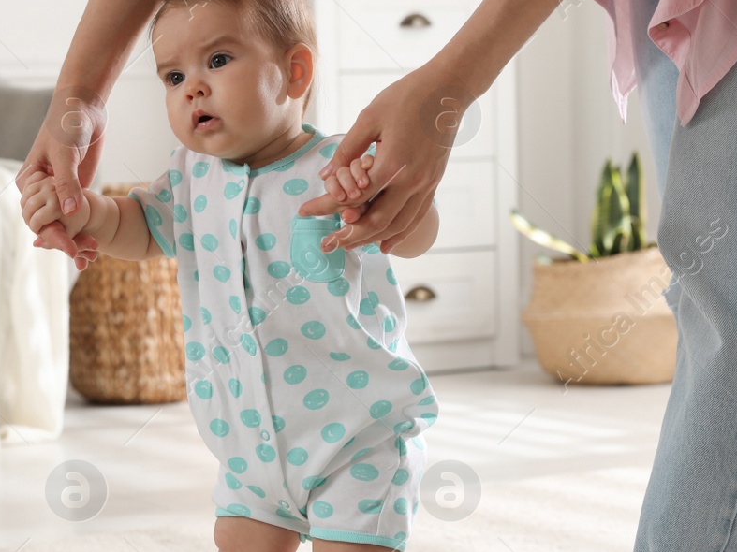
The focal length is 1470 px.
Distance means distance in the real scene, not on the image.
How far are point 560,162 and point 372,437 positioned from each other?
278cm

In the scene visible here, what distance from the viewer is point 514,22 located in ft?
2.70

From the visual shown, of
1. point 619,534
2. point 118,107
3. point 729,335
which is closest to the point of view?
point 729,335

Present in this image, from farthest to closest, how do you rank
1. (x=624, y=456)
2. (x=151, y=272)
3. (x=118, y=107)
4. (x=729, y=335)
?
1. (x=118, y=107)
2. (x=151, y=272)
3. (x=624, y=456)
4. (x=729, y=335)

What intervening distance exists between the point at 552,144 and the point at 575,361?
0.81 metres

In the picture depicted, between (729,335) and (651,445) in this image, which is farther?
(651,445)

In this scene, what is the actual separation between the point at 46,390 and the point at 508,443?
78 cm

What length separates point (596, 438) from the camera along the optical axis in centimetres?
244

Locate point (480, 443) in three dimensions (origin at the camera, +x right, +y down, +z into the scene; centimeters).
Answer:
(18, 27, 240)

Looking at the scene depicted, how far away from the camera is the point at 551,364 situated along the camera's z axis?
3.17 metres

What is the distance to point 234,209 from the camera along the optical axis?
107cm

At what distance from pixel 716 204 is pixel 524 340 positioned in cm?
276

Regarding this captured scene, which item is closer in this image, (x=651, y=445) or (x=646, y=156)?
(x=651, y=445)

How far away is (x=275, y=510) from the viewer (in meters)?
1.07

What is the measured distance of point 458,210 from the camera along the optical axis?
3.31 metres

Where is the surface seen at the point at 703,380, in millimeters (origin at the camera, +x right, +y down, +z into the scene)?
(222, 70, 993)

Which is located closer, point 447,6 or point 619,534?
point 619,534

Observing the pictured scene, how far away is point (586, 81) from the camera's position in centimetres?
373

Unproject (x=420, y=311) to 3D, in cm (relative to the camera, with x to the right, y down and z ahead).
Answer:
(11, 8, 329)

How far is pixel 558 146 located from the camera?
12.3 feet

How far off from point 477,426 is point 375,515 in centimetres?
157

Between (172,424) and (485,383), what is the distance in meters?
0.81

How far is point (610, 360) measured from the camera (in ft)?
10.2
